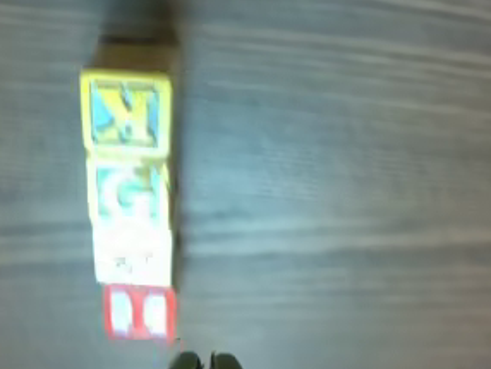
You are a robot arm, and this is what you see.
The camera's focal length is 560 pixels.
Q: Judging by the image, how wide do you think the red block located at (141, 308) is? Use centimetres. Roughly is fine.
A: 3 cm.
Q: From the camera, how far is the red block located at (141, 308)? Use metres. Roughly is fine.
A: 0.23 m.
